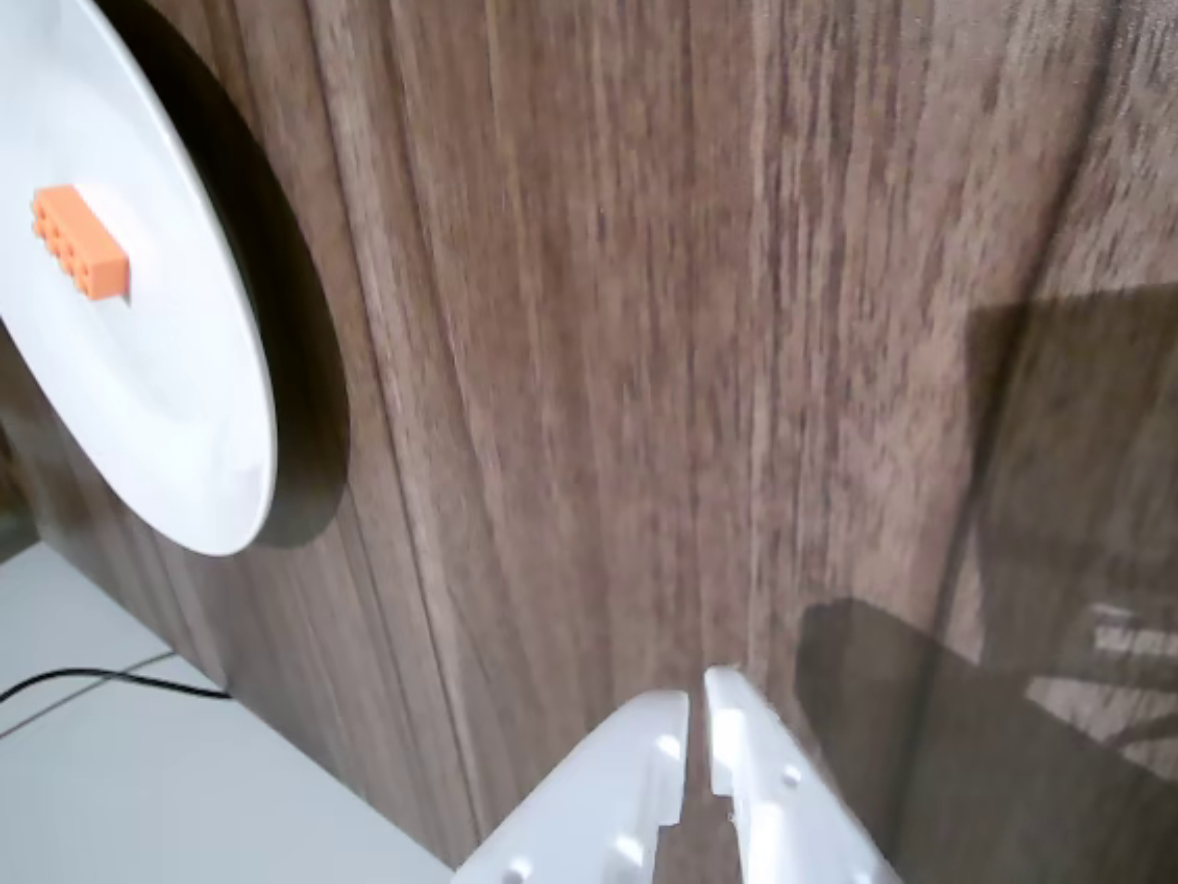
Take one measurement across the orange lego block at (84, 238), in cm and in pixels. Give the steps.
Actual size ≈ 1.7 cm
Opposite edges: (58, 260), (102, 225)
Size in the image = √((102 - 58)² + (260 - 225)²) = 56 px
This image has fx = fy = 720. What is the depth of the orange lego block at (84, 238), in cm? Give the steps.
Depth = focal length · actual size / size in the image = 720 · 1.7 / 56 = 21.9 cm
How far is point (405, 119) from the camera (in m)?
0.144
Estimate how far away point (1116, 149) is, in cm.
8.2
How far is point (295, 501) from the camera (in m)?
0.237
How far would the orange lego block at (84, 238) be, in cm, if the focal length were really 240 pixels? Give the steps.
Depth = focal length · actual size / size in the image = 240 · 1.7 / 56 = 7.3 cm
